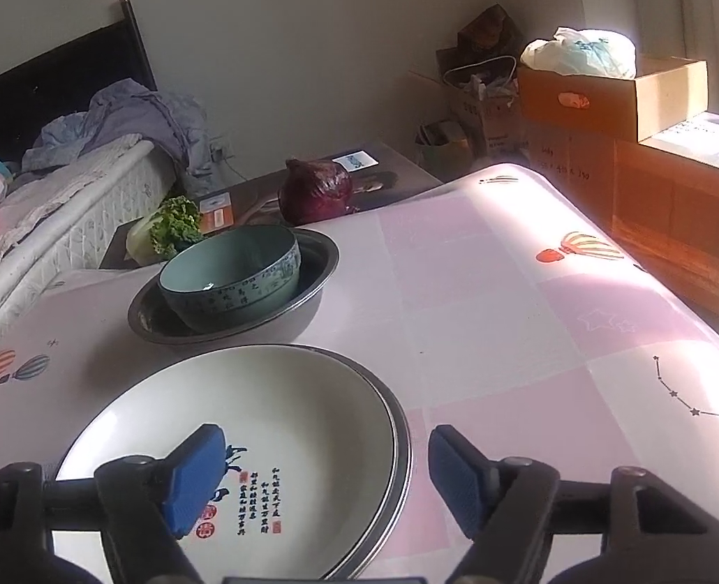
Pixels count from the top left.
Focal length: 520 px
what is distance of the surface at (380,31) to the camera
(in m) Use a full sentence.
In this image, the depth of the surface at (380,31) is roughly 1.73 m.
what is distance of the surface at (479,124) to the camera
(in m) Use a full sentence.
In this image, the depth of the surface at (479,124) is roughly 1.63 m.
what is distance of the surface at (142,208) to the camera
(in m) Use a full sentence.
In this image, the depth of the surface at (142,208) is roughly 1.37 m.
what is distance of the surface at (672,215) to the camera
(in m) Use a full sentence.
In this image, the depth of the surface at (672,215) is roughly 0.82 m.
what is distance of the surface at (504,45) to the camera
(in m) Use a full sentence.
In this image, the depth of the surface at (504,45) is roughly 1.58 m.
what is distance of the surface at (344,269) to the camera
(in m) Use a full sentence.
In this image, the depth of the surface at (344,269) is roughly 0.46 m.
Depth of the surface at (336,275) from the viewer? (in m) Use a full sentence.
The estimated depth of the surface at (336,275) from the camera is 0.46 m.
